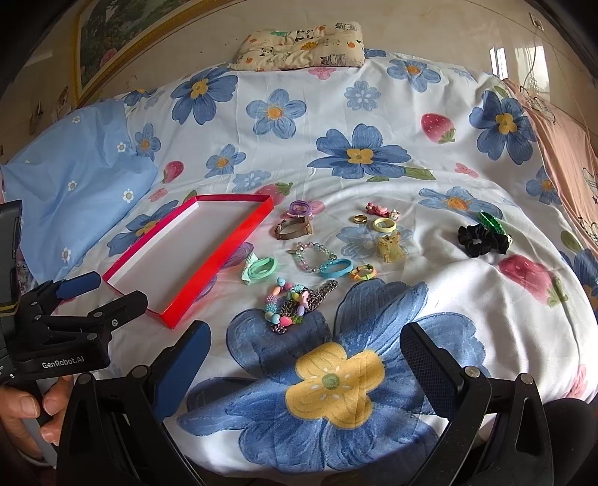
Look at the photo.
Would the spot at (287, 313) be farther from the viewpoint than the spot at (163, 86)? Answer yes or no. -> No
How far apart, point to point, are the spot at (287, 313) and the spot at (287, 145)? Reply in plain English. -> About 22.9 in apart.
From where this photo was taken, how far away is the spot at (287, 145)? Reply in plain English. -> The depth is 25.6 in.
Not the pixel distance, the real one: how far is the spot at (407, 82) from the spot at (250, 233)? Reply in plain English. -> Looks like 26.2 in.
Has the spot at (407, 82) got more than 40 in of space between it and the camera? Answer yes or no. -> No
